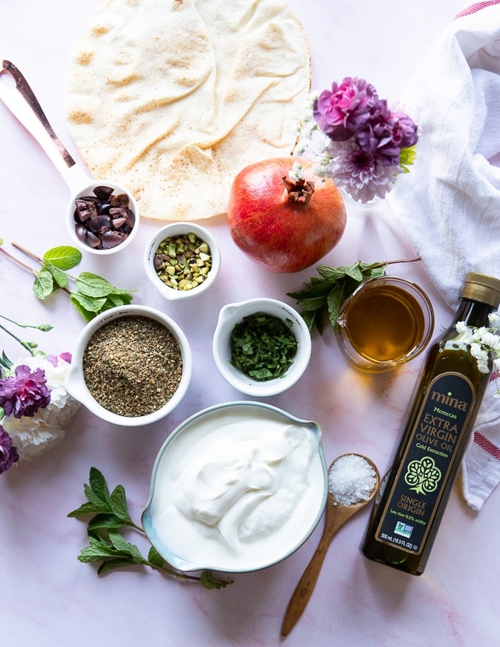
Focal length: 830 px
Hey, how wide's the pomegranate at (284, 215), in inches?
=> 3.7
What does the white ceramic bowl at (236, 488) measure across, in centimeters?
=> 15.7
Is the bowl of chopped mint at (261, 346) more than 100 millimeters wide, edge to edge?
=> No.
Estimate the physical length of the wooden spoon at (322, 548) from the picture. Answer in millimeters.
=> 167
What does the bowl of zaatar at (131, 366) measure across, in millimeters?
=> 97
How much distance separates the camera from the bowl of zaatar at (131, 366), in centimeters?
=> 65.8
